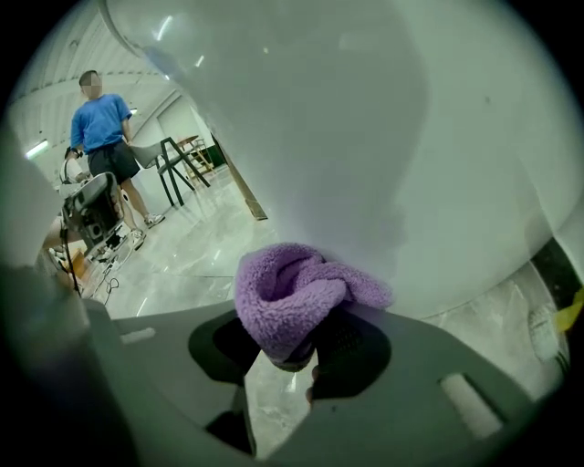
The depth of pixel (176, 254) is 50 centimeters.
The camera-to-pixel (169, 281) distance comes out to 38 centimeters.
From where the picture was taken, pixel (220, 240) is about 47 centimeters away.
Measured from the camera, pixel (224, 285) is 31 centimeters away.
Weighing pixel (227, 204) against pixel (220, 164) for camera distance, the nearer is pixel (227, 204).
